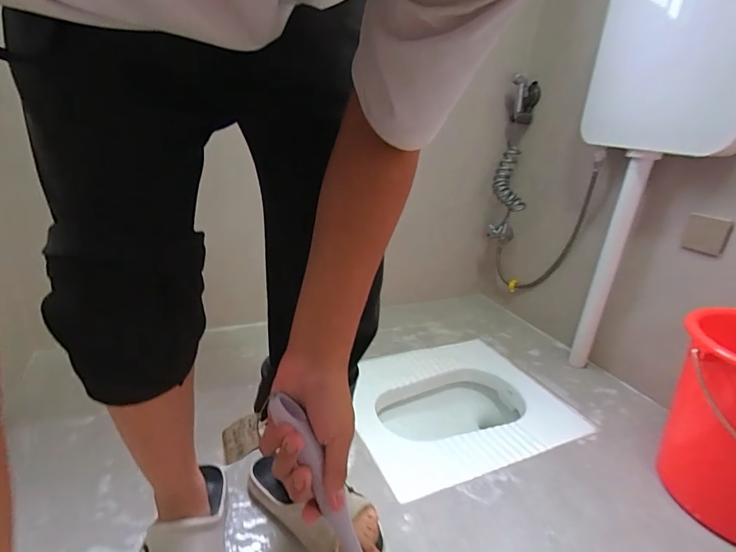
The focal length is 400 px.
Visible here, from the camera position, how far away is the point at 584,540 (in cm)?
73.5

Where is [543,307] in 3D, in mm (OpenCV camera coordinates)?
(639, 116, 1470)

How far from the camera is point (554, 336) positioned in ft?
4.733

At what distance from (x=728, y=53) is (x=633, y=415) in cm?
86.9

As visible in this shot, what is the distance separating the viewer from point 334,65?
565mm

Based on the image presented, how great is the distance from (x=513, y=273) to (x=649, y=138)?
703 mm

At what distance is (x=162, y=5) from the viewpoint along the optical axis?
0.224 meters

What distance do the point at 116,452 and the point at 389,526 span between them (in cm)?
55.6

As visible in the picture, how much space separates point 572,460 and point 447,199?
1.016m

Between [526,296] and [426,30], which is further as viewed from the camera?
[526,296]

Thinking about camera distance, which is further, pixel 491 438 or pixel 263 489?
pixel 491 438

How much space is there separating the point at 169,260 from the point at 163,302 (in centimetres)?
5.0

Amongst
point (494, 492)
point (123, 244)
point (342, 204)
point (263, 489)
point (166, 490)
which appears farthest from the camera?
point (494, 492)

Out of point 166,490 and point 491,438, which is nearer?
point 166,490

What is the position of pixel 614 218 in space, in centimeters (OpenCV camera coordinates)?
(69.8, -16.3, 114.1)

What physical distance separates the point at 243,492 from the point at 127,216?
1.936ft

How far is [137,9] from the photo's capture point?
22.0 cm

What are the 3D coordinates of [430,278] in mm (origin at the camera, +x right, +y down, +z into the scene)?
(246, 10, 1573)

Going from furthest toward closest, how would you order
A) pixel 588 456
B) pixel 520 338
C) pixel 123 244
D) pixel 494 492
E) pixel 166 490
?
pixel 520 338 > pixel 588 456 > pixel 494 492 > pixel 166 490 > pixel 123 244

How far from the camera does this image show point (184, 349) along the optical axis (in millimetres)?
488

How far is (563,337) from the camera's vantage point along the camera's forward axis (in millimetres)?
1390

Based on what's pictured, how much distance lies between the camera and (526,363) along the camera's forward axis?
136.7 centimetres

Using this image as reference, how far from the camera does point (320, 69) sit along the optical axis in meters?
0.573
